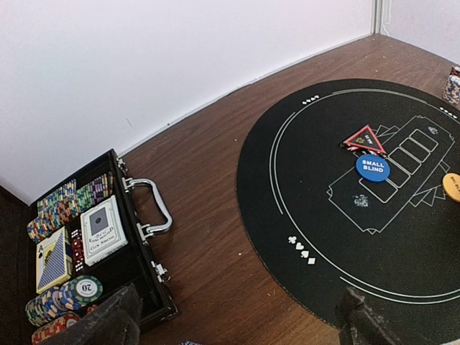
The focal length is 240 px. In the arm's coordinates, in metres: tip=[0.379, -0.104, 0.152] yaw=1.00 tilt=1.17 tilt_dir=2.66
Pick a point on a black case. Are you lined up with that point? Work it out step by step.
Black case: pixel (117, 269)
Where the gripper would land if lowered straight down: (267, 335)
Offset right in the picture: about -0.174 m
Offset up in the picture: about 0.067 m
Picture right, in the arm's axes = (cos(yaw), sin(yaw)) = (cos(1.00), sin(1.00)) = (0.540, 0.841)
Picture up, in the arm's axes = (-sin(yaw), cos(yaw)) = (-0.841, 0.540)
Move = offset right * picture right + offset up * picture up = -0.174 * (0.540, 0.841) + 0.067 * (-0.841, 0.540) = (-0.150, -0.110) m
Target = tip + move = (0.379, -0.104) + (-0.150, -0.110) = (0.229, -0.214) m
Length of the move = sqrt((-0.150)^2 + (-0.110)^2) = 0.186 m
Lined up (within 0.02 m)? 0.186 >= 0.02, so no
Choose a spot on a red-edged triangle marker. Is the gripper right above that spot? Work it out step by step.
Red-edged triangle marker: pixel (364, 139)
Where the gripper would land if lowered straight down: (267, 335)
Offset right in the picture: about 0.159 m
Offset up in the picture: about 0.233 m
Picture right, in the arm's axes = (cos(yaw), sin(yaw)) = (cos(1.00), sin(1.00)) = (0.540, 0.841)
Picture up, in the arm's axes = (-sin(yaw), cos(yaw)) = (-0.841, 0.540)
Move = offset right * picture right + offset up * picture up = 0.159 * (0.540, 0.841) + 0.233 * (-0.841, 0.540) = (-0.110, 0.260) m
Target = tip + move = (0.379, -0.104) + (-0.110, 0.260) = (0.269, 0.156) m
Length of the move = sqrt((-0.110)^2 + 0.260^2) = 0.282 m
Lined up (within 0.02 m)? 0.282 >= 0.02, so no
